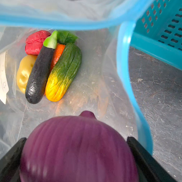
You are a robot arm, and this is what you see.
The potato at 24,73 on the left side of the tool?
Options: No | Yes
Yes
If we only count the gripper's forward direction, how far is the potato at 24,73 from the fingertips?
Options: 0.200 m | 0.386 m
0.200 m
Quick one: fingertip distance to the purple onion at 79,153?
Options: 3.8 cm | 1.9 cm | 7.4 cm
3.8 cm
